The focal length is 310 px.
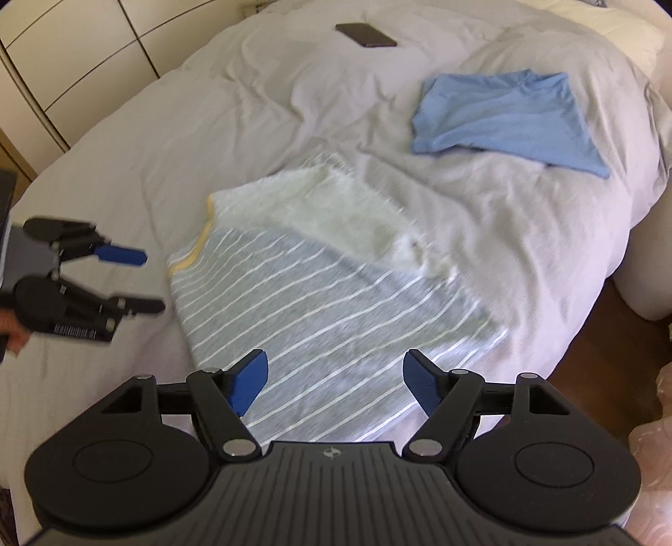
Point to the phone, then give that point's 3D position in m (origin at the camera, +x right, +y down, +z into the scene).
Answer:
(365, 35), at (0.054, -0.514, 0.480)

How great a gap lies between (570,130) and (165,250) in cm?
61.3

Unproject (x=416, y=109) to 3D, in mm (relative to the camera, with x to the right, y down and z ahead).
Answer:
(120, -275, 416)

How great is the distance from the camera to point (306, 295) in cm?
26.7

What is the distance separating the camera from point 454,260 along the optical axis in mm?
275

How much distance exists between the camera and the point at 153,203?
1.480 feet

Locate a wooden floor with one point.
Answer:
[605,336]

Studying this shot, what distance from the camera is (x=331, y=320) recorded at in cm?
25.1

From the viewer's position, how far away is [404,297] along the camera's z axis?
0.250 meters

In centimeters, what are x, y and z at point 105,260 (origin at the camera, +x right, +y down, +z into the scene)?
(-22.4, -2.7, 23.8)

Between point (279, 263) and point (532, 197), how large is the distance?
28.2cm

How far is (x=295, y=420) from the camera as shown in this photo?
214 millimetres

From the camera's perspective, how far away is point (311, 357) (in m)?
0.237

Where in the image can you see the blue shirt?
[507,119]

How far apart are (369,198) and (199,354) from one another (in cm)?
22.1

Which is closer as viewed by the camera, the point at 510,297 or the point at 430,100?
the point at 510,297

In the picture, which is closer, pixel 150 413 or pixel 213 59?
pixel 150 413

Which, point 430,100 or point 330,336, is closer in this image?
point 330,336

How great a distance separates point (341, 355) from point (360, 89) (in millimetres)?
435

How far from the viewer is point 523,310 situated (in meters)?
0.244
